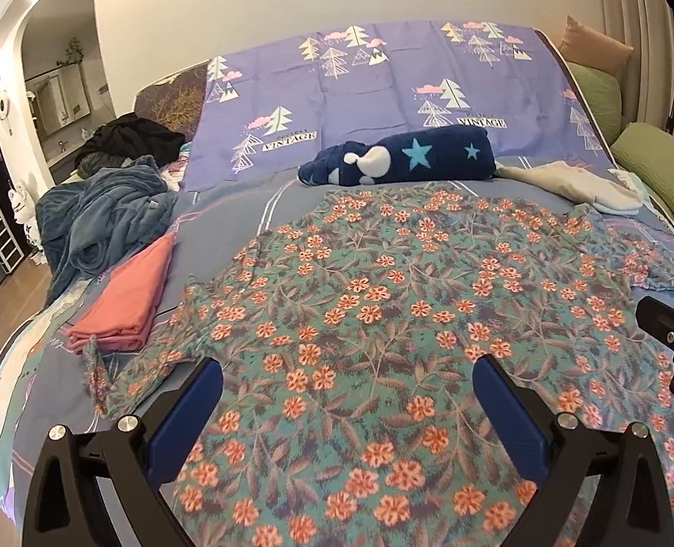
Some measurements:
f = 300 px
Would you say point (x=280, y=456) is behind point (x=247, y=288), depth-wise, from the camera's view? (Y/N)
N
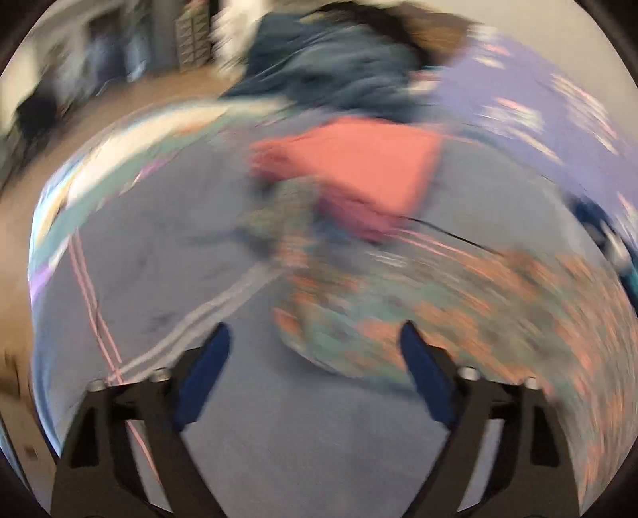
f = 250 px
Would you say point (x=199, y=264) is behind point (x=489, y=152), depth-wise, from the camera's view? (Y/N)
N
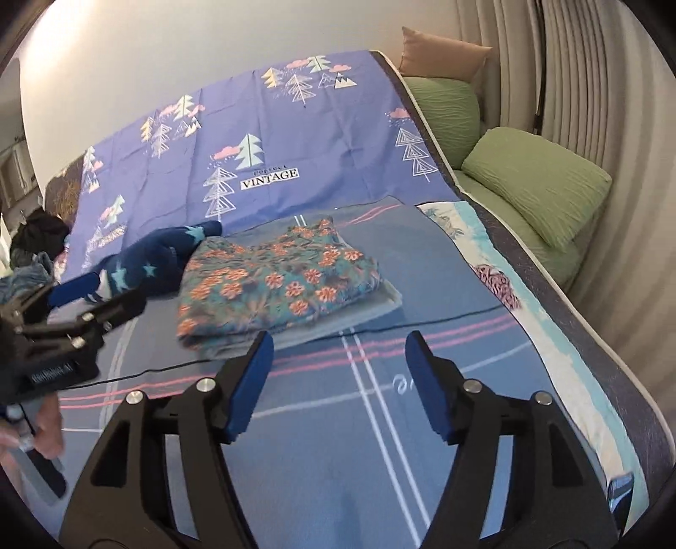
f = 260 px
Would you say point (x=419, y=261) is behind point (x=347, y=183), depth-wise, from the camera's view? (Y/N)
N
